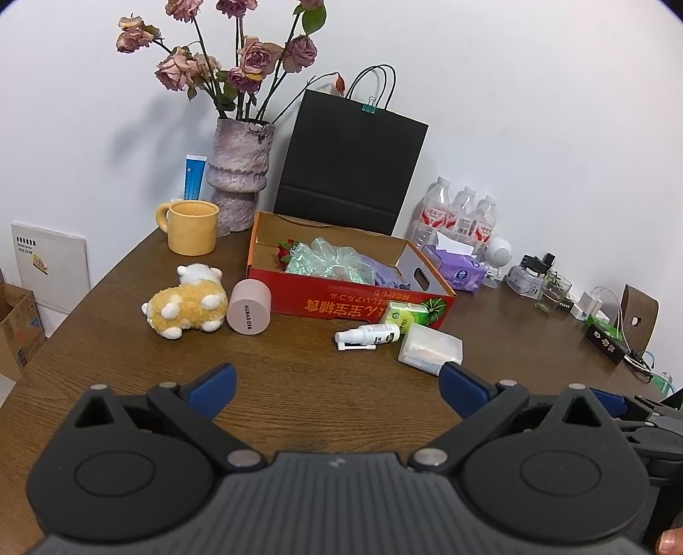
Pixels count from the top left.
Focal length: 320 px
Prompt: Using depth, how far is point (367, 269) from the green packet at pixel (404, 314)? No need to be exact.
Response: 12 centimetres

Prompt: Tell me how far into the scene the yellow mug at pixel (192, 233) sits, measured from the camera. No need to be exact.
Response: 50 centimetres

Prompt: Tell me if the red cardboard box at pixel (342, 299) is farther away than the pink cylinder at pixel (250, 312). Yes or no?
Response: yes

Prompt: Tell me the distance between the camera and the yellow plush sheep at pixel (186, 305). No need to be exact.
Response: 34 centimetres

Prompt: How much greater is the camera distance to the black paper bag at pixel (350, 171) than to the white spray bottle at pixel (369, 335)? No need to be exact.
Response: 17 centimetres

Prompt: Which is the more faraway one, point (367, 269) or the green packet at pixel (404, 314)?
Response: point (367, 269)

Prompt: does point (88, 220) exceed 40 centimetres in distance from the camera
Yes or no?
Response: yes

